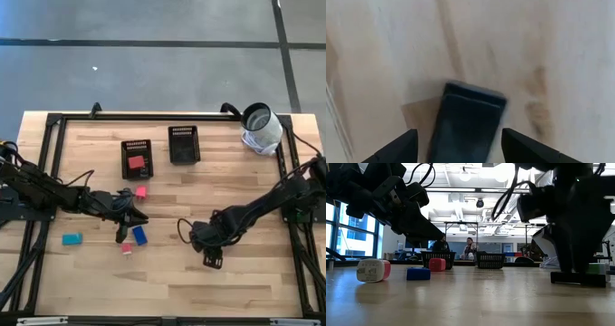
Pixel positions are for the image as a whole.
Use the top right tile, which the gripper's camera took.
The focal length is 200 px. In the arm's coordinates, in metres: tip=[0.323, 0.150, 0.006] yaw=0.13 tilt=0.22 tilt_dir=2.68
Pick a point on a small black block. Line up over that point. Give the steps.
Small black block: pixel (465, 137)
Where the gripper would land: (464, 135)
Error right in the picture: about 0.001 m
Error up in the picture: about -0.001 m
Picture right, in the arm's axes = (cos(yaw), sin(yaw)) = (cos(0.13), sin(0.13)) = (0.992, 0.130)
Picture up, in the arm's axes = (-sin(yaw), cos(yaw)) = (-0.130, 0.992)
Move = error right * picture right + error up * picture up = 0.001 * (0.992, 0.130) + (-0.001) * (-0.130, 0.992) = (0.001, -0.001) m
Target = tip + move = (0.323, 0.150) + (0.001, -0.001) = (0.324, 0.149) m
Length of the move = sqrt(0.001^2 + (-0.001)^2) = 0.001 m
Lined up to begin with (within 0.02 m)? 0.001 < 0.02, so yes
